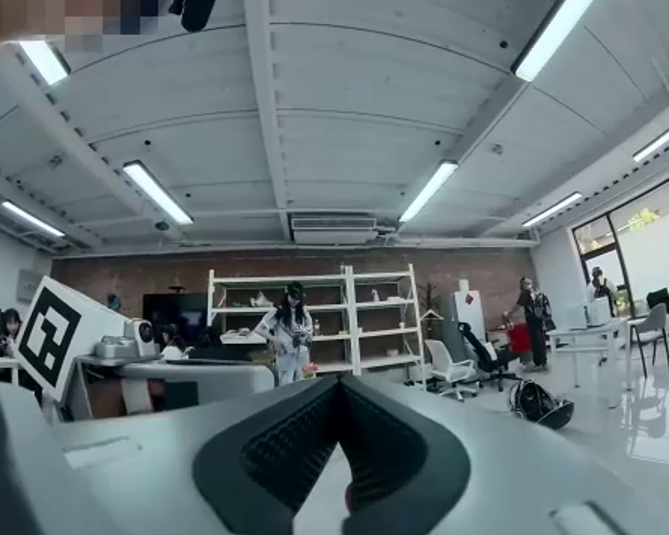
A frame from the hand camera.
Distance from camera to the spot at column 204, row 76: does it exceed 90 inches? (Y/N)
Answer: N
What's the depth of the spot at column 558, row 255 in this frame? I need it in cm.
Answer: 384.3 centimeters
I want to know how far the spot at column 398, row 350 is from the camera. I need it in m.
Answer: 3.561 meters
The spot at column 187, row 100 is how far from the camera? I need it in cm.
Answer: 145.3 centimeters
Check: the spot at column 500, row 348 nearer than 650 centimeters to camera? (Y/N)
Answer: Y
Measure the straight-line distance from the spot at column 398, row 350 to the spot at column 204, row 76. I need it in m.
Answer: 4.153 meters
